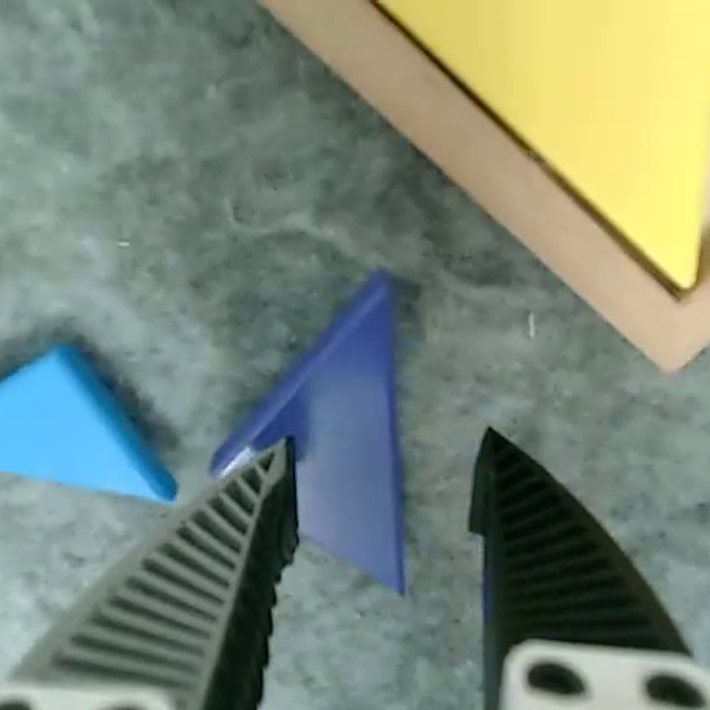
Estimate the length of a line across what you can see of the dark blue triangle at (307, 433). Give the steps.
True size ≈ 3.2 cm
Edges: (229, 436), (397, 431)
Apparent size = √((397 - 229)² + (436 - 431)²) = 168 px
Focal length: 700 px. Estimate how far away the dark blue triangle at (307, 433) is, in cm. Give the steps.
Depth = focal length · true size / apparent size = 700 · 3.2 / 168 = 13.3 cm
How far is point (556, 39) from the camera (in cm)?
9.7
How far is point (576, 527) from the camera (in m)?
0.101
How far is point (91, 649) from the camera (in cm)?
8.0
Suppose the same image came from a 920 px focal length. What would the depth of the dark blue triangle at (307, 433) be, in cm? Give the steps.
Depth = focal length · true size / apparent size = 920 · 3.2 / 168 = 17.5 cm
